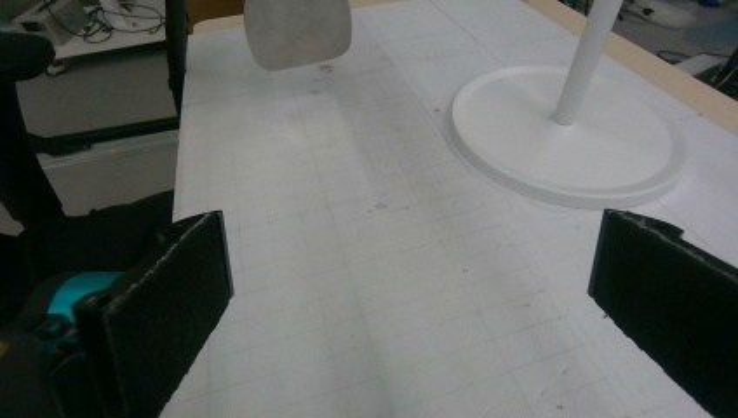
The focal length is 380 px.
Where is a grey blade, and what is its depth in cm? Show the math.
Location: (298, 30)
Edge pixels: (248, 34), (350, 34)
Size in the image = 350 - 248 = 102 px
True size ≈ 8.9 cm
Distance = focal length × true size / size in the image = 380 × 8.9 / 102 = 33.2 cm
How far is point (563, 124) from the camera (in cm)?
35.0
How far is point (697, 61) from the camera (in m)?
1.349
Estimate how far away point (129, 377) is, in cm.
5.8
